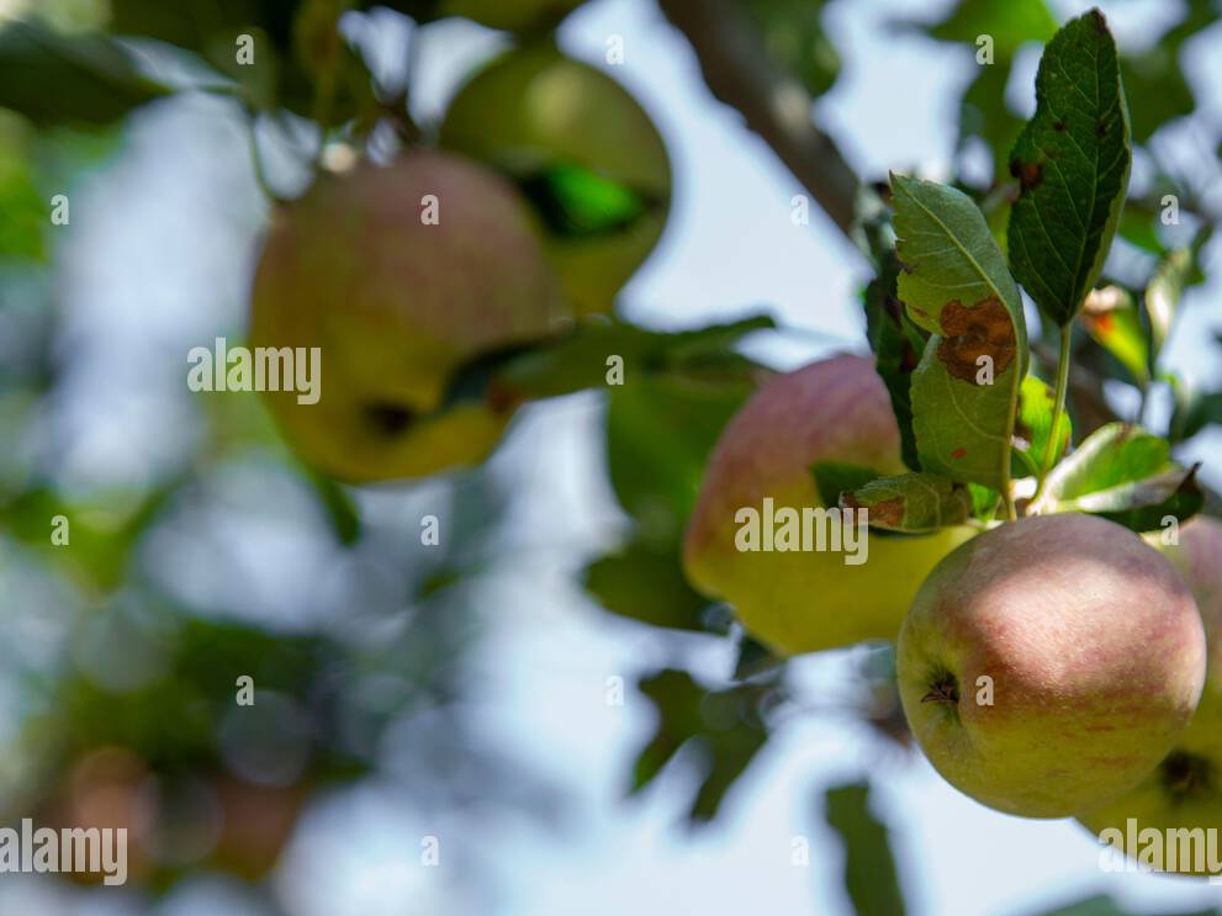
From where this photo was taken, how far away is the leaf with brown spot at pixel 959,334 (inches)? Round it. Approx. 19in
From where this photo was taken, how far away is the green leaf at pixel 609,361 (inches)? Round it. Approx. 24in
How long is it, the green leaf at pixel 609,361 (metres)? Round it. Approx. 0.08m
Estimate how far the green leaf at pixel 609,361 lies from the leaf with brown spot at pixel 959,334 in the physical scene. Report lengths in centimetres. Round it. Approx. 16cm
